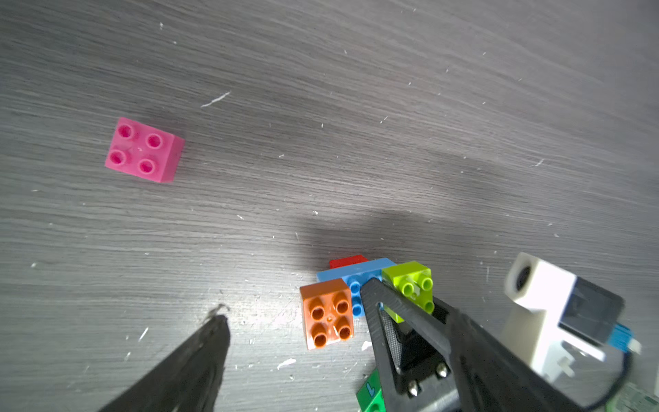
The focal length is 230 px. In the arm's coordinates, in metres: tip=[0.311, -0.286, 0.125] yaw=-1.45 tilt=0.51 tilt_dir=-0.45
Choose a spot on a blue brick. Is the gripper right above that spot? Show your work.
Blue brick: pixel (358, 273)
Spot straight below the gripper: (299, 255)
Offset right in the picture ≈ 0.038 m
Offset up in the picture ≈ -0.007 m
Picture right, in the arm's axes = (cos(yaw), sin(yaw)) = (cos(-1.45), sin(-1.45)) = (0.121, -0.993)
Picture up, in the arm's axes = (-sin(yaw), cos(yaw)) = (0.993, 0.121)
Move = offset right × picture right + offset up × picture up = 0.038 × (0.121, -0.993) + (-0.007) × (0.993, 0.121) = (-0.002, -0.039) m
New position = tip + move = (0.311, -0.286) + (-0.002, -0.039) = (0.309, -0.325) m
Distance to move = √((-0.002)² + (-0.039)²) = 0.039 m
Lined up (within 0.02 m)? 0.039 ≥ 0.02, so no
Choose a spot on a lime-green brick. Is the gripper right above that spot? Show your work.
Lime-green brick: pixel (408, 276)
Spot straight below the gripper: (299, 255)
Offset right in the picture ≈ 0.070 m
Offset up in the picture ≈ -0.006 m
Picture right, in the arm's axes = (cos(yaw), sin(yaw)) = (cos(-1.45), sin(-1.45)) = (0.121, -0.993)
Picture up, in the arm's axes = (-sin(yaw), cos(yaw)) = (0.993, 0.121)
Move = offset right × picture right + offset up × picture up = 0.070 × (0.121, -0.993) + (-0.006) × (0.993, 0.121) = (0.003, -0.070) m
New position = tip + move = (0.311, -0.286) + (0.003, -0.070) = (0.314, -0.356) m
Distance to move = √(0.003² + (-0.070)²) = 0.070 m
Lined up (within 0.02 m)? 0.070 ≥ 0.02, so no
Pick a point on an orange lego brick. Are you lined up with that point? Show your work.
Orange lego brick: pixel (326, 296)
Spot straight below the gripper: (299, 255)
Offset right in the picture ≈ 0.010 m
Offset up in the picture ≈ -0.014 m
Picture right, in the arm's axes = (cos(yaw), sin(yaw)) = (cos(-1.45), sin(-1.45)) = (0.121, -0.993)
Picture up, in the arm's axes = (-sin(yaw), cos(yaw)) = (0.993, 0.121)
Move = offset right × picture right + offset up × picture up = 0.010 × (0.121, -0.993) + (-0.014) × (0.993, 0.121) = (-0.013, -0.012) m
New position = tip + move = (0.311, -0.286) + (-0.013, -0.012) = (0.298, -0.298) m
Distance to move = √((-0.013)² + (-0.012)²) = 0.018 m
Lined up (within 0.02 m)? 0.018 < 0.02, so yes
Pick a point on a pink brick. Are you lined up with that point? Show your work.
Pink brick: pixel (145, 149)
Spot straight below the gripper: (299, 255)
Offset right in the picture ≈ -0.103 m
Offset up in the picture ≈ 0.078 m
Picture right, in the arm's axes = (cos(yaw), sin(yaw)) = (cos(-1.45), sin(-1.45)) = (0.121, -0.993)
Picture up, in the arm's axes = (-sin(yaw), cos(yaw)) = (0.993, 0.121)
Move = offset right × picture right + offset up × picture up = -0.103 × (0.121, -0.993) + 0.078 × (0.993, 0.121) = (0.065, 0.112) m
New position = tip + move = (0.311, -0.286) + (0.065, 0.112) = (0.376, -0.174) m
Distance to move = √(0.065² + 0.112²) = 0.129 m
Lined up (within 0.02 m)? 0.129 ≥ 0.02, so no
